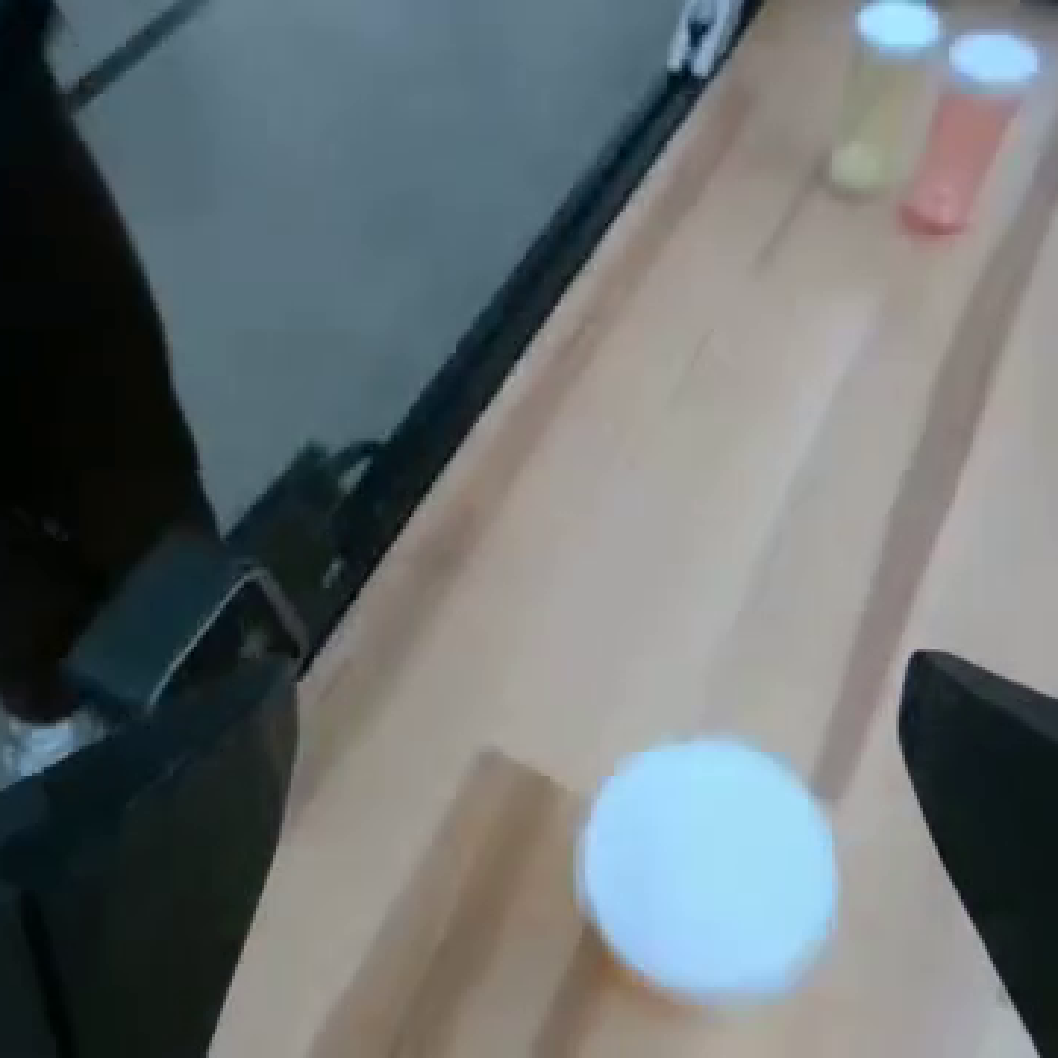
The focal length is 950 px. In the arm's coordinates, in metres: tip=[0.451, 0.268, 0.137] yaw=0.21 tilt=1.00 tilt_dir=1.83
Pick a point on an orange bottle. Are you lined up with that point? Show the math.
Orange bottle: pixel (988, 57)
Spot straight below the gripper: (606, 883)
Offset right in the picture ≈ 0.131 m
Offset up in the picture ≈ 0.242 m
Picture right, in the arm's axes = (cos(yaw), sin(yaw)) = (cos(0.21), sin(0.21)) = (0.978, 0.208)
Picture up, in the arm's axes = (-sin(yaw), cos(yaw)) = (-0.208, 0.978)
Move = offset right × picture right + offset up × picture up = 0.131 × (0.978, 0.208) + 0.242 × (-0.208, 0.978) = (0.078, 0.264) m
New position = tip + move = (0.451, 0.268) + (0.078, 0.264) = (0.529, 0.532) m
Distance to move = √(0.078² + 0.264²) = 0.275 m
Lined up (within 0.02 m)? 0.275 ≥ 0.02, so no
